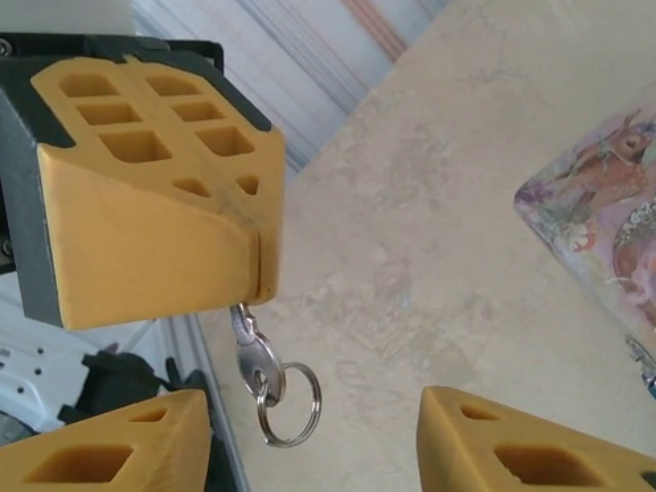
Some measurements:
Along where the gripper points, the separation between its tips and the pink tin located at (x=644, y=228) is 15 cm.
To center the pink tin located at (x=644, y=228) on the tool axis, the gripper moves 16 cm right and 4 cm down.
